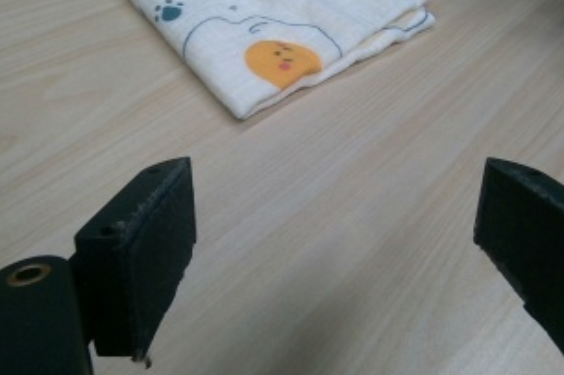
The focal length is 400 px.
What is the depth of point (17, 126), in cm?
16.2
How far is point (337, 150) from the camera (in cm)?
17.6
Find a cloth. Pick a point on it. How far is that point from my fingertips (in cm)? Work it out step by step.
Where the fingertips would meet: pixel (337, 179), depth ≈ 11.2 cm
Cloth: pixel (272, 8), depth ≈ 21.1 cm
Ahead = object depth - fingertip depth = 21.1 - 11.2 = 9.9 cm
Right of the fingertips ≈ -2.5 cm
Down from the fingertips ≈ -8.5 cm
Straight-line distance = sqrt(ahead^2 + right^2 + down^2) = sqrt(9.9^2 + (-2.5)^2 + (-8.5)^2) = 13.3 cm
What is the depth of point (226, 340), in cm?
12.6
